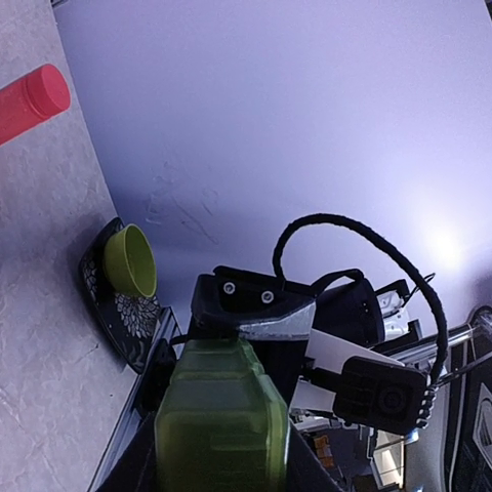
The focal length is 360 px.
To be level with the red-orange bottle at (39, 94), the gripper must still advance 25cm.
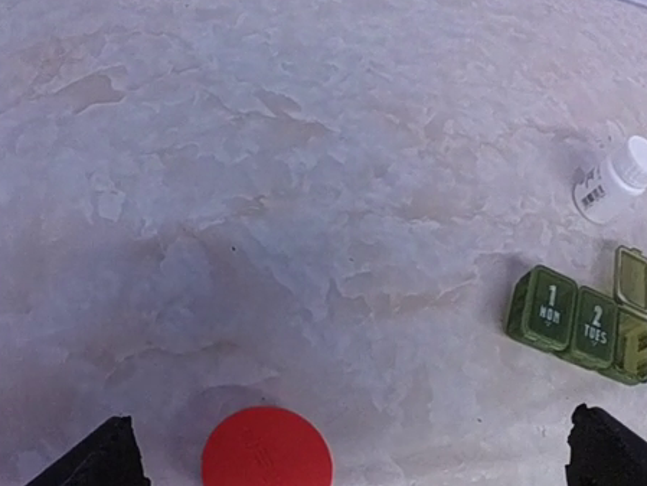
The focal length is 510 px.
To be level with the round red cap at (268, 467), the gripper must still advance 5cm.
